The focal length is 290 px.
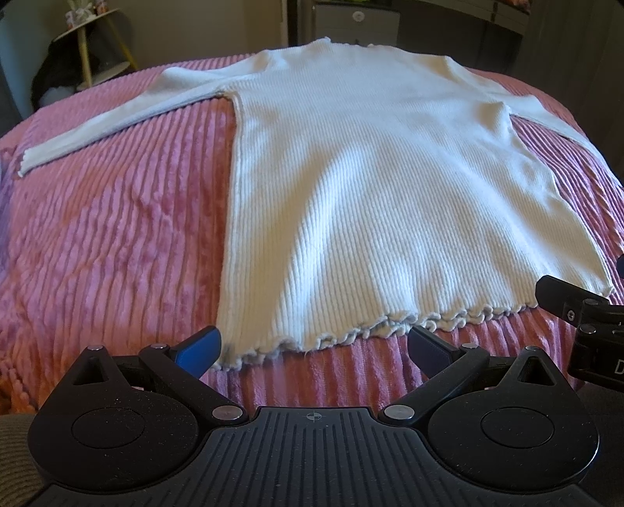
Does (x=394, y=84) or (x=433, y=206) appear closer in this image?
(x=433, y=206)

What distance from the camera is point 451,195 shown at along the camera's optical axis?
24.8 centimetres

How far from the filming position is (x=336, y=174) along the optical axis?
25.0cm

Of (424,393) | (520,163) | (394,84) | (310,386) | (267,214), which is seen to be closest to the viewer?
(424,393)

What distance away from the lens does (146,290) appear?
0.186m

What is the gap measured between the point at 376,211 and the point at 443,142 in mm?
146

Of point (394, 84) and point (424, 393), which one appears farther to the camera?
point (394, 84)

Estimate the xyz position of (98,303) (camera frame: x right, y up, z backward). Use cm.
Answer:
(-15.7, -3.3, -17.2)

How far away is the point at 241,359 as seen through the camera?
16.9cm

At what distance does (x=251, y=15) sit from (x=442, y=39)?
1.207 meters

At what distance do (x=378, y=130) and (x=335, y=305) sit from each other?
20.6 centimetres

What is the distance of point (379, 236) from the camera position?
0.222 metres

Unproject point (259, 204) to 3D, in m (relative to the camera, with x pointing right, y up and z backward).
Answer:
(-0.043, 0.045, -0.236)

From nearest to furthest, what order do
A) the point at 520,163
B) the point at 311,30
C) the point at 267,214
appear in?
the point at 267,214
the point at 520,163
the point at 311,30

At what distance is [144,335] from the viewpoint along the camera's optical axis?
0.556 feet

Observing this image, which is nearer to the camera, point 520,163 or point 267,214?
point 267,214

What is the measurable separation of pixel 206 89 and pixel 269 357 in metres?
0.353

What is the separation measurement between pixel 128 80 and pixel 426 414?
66.8 centimetres

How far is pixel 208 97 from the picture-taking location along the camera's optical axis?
0.333 metres

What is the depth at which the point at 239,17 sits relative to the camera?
1.262 m

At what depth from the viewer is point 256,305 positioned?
18.6 centimetres

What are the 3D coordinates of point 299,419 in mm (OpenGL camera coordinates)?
(-3, -38, -62)

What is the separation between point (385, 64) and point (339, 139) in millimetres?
274
